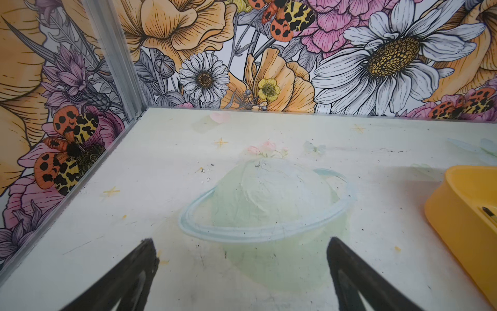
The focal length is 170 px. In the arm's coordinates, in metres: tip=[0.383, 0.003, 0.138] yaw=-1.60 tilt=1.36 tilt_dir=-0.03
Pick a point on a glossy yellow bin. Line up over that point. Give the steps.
Glossy yellow bin: pixel (449, 209)
Going straight down, the gripper lands: below the picture
Error right in the picture: about 0.263 m
Error up in the picture: about 0.083 m
Picture right, in the arm's axes = (cos(yaw), sin(yaw)) = (cos(-1.60), sin(-1.60)) = (-0.029, -1.000)
Picture up, in the arm's axes = (-sin(yaw), cos(yaw)) = (1.000, -0.029)
Move = error right * picture right + error up * picture up = 0.263 * (-0.029, -1.000) + 0.083 * (1.000, -0.029) = (0.075, -0.265) m
New position = tip + move = (0.383, 0.003) + (0.075, -0.265) = (0.458, -0.262) m
Length of the move = sqrt(0.075^2 + (-0.265)^2) = 0.275 m
Lined up to begin with (within 0.02 m)? 0.275 >= 0.02, so no
